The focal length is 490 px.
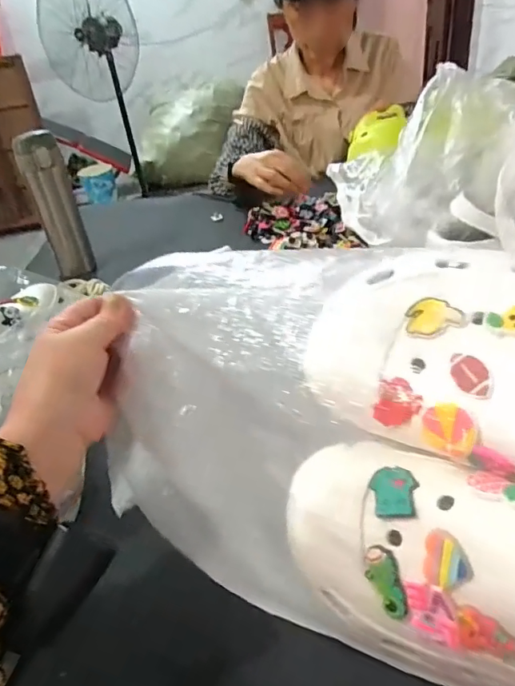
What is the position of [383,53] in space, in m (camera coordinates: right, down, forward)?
(0.284, -0.655, 1.114)

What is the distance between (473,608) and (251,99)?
1170mm

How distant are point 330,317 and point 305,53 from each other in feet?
3.54

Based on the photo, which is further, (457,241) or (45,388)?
(457,241)

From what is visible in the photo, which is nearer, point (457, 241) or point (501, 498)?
point (501, 498)

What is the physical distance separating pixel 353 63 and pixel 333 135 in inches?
6.39

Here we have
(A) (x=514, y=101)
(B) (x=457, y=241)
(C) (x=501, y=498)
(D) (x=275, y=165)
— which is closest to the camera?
(C) (x=501, y=498)

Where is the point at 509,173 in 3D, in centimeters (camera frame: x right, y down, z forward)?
(28.8, -19.4, 57.1)

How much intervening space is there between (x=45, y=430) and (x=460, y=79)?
0.71 meters

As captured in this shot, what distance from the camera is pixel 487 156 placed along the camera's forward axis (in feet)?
2.05

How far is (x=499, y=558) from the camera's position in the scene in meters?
0.21

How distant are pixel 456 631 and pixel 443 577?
25 millimetres

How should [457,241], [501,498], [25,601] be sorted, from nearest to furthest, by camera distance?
[501,498], [25,601], [457,241]

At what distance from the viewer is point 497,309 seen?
234mm

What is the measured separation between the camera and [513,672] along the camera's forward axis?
0.22 m

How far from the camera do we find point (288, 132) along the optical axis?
3.840ft

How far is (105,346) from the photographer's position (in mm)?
337

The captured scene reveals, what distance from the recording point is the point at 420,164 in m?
0.64

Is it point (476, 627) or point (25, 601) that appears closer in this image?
point (476, 627)

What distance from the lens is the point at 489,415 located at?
217mm

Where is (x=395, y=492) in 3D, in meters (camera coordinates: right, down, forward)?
(0.066, 0.072, 0.240)

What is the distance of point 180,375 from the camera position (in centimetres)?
32.7

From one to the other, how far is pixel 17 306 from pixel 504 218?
1.877 ft
